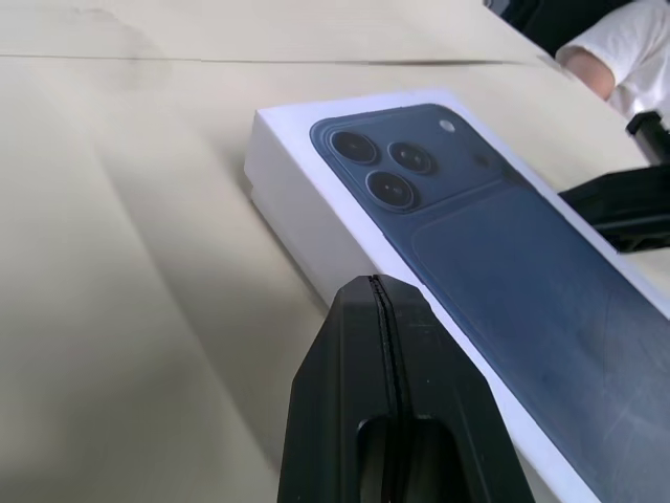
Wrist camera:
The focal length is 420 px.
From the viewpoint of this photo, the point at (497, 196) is 14.8cm away.
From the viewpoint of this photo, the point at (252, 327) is 11.8cm away.
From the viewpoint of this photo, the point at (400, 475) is 6.3cm away.
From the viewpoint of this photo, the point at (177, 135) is 15.3cm away.
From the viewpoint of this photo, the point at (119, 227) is 12.1cm away.
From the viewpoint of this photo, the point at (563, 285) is 13.1cm away.
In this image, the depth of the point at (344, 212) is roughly 11.2cm.
